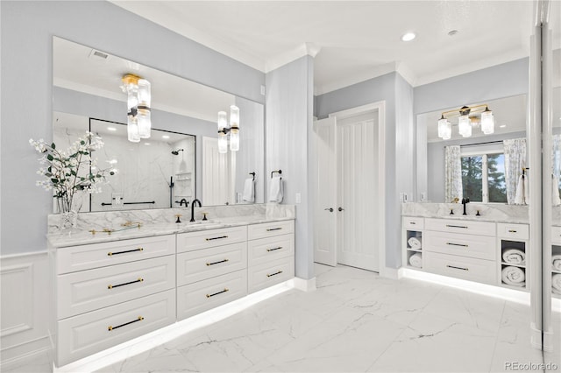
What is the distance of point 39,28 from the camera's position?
1.88 metres

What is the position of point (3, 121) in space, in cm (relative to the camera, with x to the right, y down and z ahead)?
(-186, -44, 174)

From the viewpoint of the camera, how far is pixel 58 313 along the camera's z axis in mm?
1549

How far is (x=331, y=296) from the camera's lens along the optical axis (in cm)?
291

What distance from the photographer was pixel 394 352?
1880 millimetres

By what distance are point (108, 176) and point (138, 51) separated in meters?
1.18

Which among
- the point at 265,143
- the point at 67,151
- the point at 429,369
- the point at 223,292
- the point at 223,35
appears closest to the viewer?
the point at 429,369

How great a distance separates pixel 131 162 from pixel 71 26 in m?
1.12

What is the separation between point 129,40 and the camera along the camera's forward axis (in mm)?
2312

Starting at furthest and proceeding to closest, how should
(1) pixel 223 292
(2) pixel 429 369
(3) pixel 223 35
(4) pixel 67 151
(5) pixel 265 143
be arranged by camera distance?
1. (5) pixel 265 143
2. (3) pixel 223 35
3. (1) pixel 223 292
4. (4) pixel 67 151
5. (2) pixel 429 369

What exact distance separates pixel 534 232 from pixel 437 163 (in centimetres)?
200

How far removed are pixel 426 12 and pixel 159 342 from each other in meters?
3.82

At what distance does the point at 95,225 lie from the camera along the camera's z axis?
2.14 m

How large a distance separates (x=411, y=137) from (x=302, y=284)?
2675mm

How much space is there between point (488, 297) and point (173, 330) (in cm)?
331

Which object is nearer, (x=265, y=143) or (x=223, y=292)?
(x=223, y=292)

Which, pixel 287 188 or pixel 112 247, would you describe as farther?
pixel 287 188

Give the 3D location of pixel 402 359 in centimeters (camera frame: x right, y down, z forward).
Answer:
(85, 120, 180)

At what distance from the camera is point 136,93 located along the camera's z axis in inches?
93.4

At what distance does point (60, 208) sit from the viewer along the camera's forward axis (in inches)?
76.8

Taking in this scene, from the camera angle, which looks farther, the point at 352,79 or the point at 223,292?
the point at 352,79

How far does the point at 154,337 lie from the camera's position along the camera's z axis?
2.05 metres

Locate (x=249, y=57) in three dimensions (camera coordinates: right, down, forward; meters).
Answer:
(-0.39, -1.64, 3.28)
